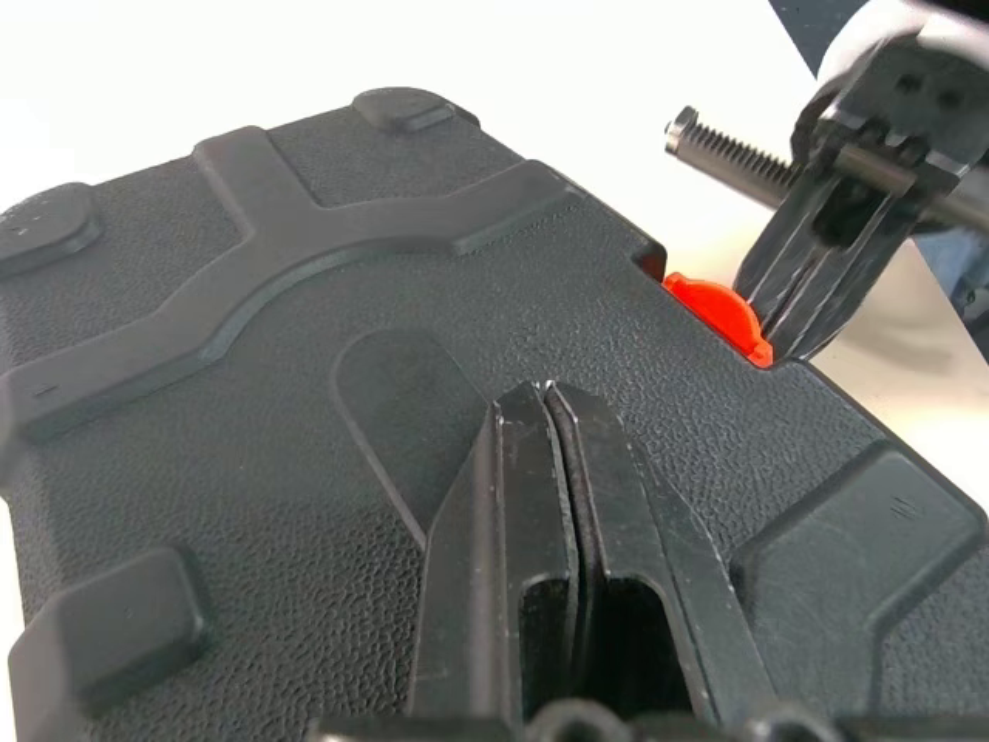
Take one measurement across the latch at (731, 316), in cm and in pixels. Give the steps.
True span ≈ 2.5 cm
Edges: (678, 272), (772, 351)
Span in pixels = √((772 − 678)² + (351 − 272)²) = 123 px
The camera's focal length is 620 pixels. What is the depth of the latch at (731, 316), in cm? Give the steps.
Depth = focal length × true span / span in pixels = 620 × 2.5 / 123 = 12.6 cm
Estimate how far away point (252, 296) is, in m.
0.13
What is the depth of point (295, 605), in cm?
9.0
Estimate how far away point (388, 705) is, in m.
0.08
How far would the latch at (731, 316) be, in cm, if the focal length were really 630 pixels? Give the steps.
Depth = focal length × true span / span in pixels = 630 × 2.5 / 123 = 12.8 cm
